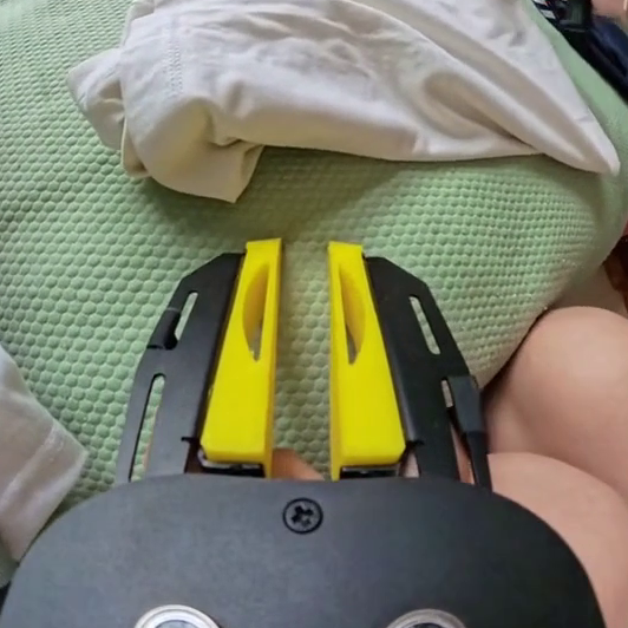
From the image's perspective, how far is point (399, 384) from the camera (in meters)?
0.081

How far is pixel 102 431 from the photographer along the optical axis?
5.80 inches

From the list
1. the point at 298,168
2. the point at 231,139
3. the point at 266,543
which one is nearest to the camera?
the point at 266,543

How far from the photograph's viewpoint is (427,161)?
0.194 m

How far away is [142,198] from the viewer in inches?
6.36

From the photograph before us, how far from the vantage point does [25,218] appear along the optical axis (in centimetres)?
14.5

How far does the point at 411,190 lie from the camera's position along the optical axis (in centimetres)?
19.0

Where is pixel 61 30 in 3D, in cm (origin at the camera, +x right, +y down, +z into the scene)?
(-20.6, -21.7, 15.2)

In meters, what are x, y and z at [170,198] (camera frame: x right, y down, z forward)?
(-0.080, -0.062, 0.165)

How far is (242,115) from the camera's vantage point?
12.7cm

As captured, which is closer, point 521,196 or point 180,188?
point 180,188

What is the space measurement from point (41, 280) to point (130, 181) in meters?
0.076

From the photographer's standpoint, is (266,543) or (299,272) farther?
(299,272)

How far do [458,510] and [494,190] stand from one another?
21.7 cm

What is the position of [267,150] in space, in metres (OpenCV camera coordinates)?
(-0.028, -0.095, 0.177)

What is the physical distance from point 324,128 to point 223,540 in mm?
166

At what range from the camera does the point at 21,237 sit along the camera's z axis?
144 mm

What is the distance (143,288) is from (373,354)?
126mm

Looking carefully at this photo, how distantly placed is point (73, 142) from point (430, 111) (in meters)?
0.230

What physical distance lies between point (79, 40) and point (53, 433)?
269 millimetres

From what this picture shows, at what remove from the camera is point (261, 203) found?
0.174 m

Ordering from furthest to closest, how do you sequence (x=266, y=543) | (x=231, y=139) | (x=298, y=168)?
(x=298, y=168)
(x=231, y=139)
(x=266, y=543)

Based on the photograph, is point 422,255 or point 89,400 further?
point 422,255
